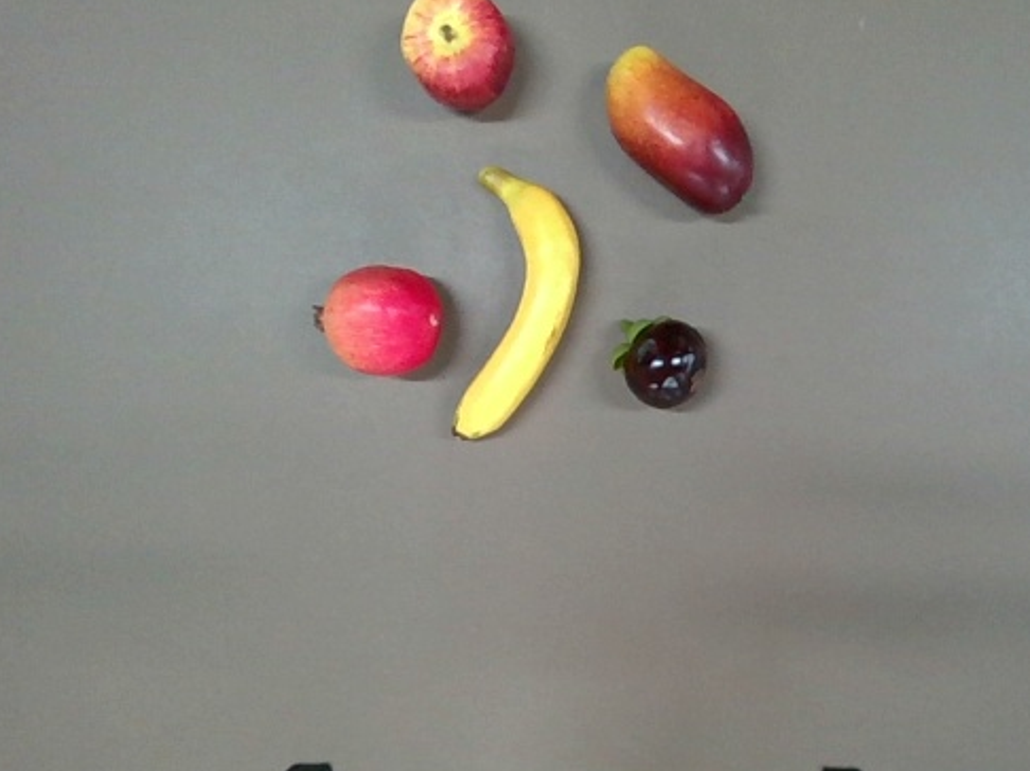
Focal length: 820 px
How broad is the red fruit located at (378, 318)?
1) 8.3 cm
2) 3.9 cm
1) 8.3 cm
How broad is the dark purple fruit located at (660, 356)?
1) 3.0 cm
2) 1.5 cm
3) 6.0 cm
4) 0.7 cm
3) 6.0 cm
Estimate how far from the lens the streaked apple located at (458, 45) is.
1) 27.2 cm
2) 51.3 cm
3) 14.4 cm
2) 51.3 cm
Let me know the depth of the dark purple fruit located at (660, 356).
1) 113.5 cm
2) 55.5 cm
2) 55.5 cm
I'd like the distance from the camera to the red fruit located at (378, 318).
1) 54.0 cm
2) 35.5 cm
1) 54.0 cm
